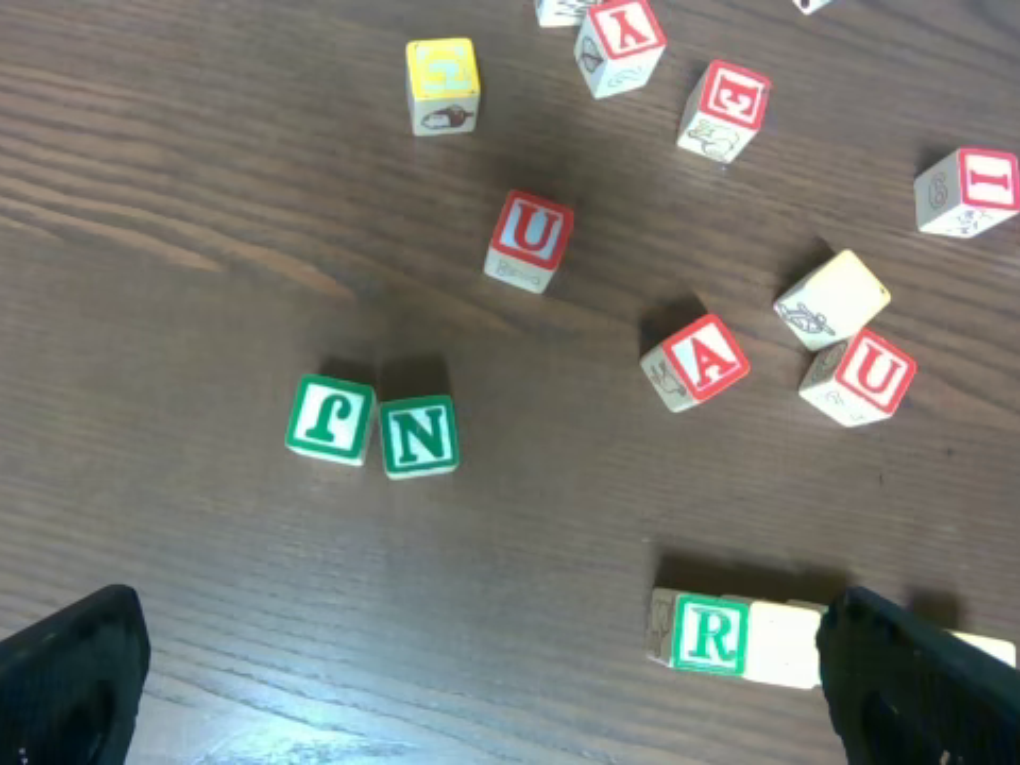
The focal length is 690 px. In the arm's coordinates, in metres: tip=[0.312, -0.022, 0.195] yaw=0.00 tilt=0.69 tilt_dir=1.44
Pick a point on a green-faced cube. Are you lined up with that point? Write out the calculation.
Green-faced cube: pixel (332, 406)
Going straight down, the gripper lands at: (419, 572)
Gap right in the image ≈ -0.037 m
Gap up in the image ≈ 0.064 m
Image right, in the arm's axes = (cos(yaw), sin(yaw)) = (cos(0.00), sin(0.00)) = (1.000, 0.000)
Image up, in the arm's axes = (-sin(yaw), cos(yaw)) = (0.000, 1.000)
Move = gap right · image right + gap up · image up = -0.037 · (1.000, 0.000) + 0.064 · (0.000, 1.000) = (-0.037, 0.064) m
New position = tip + move = (0.312, -0.022) + (-0.037, 0.064) = (0.275, 0.042) m
Length of the move = √((-0.037)² + 0.064²) = 0.074 m
Lined up (within 0.02 m)? 0.074 ≥ 0.02, so no
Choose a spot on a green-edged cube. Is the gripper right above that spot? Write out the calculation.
Green-edged cube: pixel (700, 625)
Going straight down, the gripper lands at: (419, 572)
Gap right in the image ≈ 0.109 m
Gap up in the image ≈ -0.019 m
Image right, in the arm's axes = (cos(yaw), sin(yaw)) = (cos(0.00), sin(0.00)) = (1.000, 0.000)
Image up, in the arm's axes = (-sin(yaw), cos(yaw)) = (0.000, 1.000)
Move = gap right · image right + gap up · image up = 0.109 · (1.000, 0.000) + (-0.019) · (0.000, 1.000) = (0.109, -0.019) m
New position = tip + move = (0.312, -0.022) + (0.109, -0.019) = (0.421, -0.041) m
Length of the move = √(0.109² + (-0.019)²) = 0.111 m
Lined up (within 0.02 m)? 0.111 ≥ 0.02, so no
